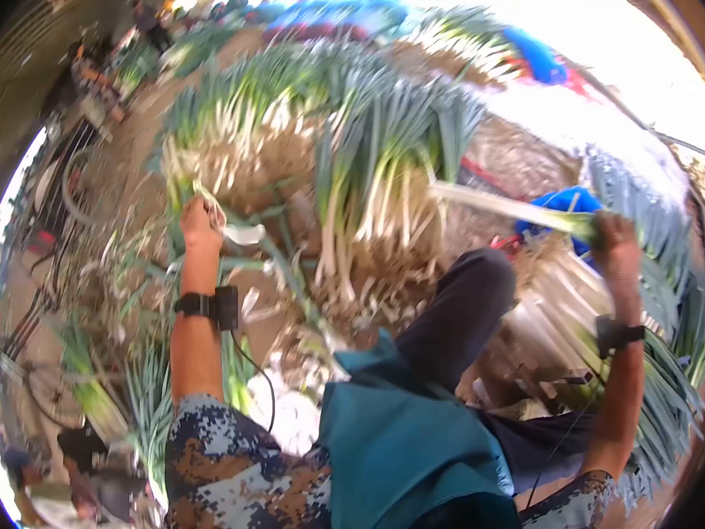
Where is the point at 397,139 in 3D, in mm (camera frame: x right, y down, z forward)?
(179, -482, 958)

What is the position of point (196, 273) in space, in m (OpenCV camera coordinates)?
(-0.244, 0.014, 0.374)

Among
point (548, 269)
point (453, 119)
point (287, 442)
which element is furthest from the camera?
point (453, 119)

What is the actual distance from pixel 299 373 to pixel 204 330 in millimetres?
575

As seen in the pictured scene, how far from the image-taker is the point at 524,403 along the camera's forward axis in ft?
2.125

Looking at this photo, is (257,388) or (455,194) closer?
(455,194)

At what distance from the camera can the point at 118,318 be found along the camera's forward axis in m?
1.069

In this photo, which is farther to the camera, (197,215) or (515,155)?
(515,155)

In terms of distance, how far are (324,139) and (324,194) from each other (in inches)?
10.11

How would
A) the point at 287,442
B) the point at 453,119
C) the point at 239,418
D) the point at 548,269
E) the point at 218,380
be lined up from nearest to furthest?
the point at 239,418
the point at 218,380
the point at 548,269
the point at 287,442
the point at 453,119

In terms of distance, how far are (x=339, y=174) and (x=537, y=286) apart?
2.523ft

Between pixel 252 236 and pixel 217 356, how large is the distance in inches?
9.94

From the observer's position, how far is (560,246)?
543 mm

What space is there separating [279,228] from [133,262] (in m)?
0.930

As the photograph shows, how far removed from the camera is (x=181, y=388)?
286 mm

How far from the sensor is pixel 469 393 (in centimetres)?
75.8

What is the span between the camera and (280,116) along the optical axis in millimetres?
1043

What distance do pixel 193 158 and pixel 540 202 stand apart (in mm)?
1624

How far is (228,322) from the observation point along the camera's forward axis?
0.369m

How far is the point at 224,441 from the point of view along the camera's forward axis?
0.214 m

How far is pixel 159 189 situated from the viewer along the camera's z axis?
1.280 meters

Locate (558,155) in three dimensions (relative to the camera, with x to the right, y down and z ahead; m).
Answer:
(1.038, -0.540, 0.978)

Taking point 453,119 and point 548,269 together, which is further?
point 453,119
